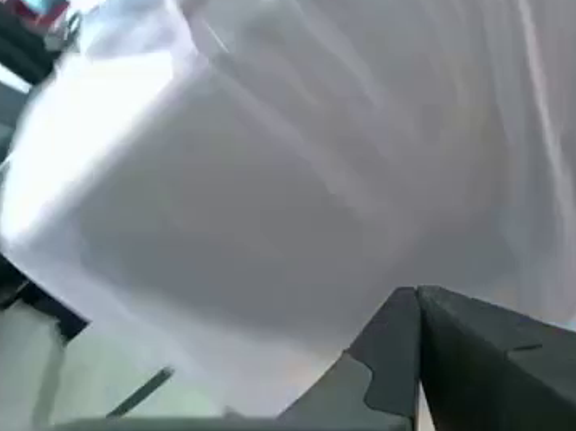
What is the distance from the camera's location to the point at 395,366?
69mm

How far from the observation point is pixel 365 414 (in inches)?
2.23

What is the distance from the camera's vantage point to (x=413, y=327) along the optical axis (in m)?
0.082

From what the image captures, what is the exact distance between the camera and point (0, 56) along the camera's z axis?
52.2 cm

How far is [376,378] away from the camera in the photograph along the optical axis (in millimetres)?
66

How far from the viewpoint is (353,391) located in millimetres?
63
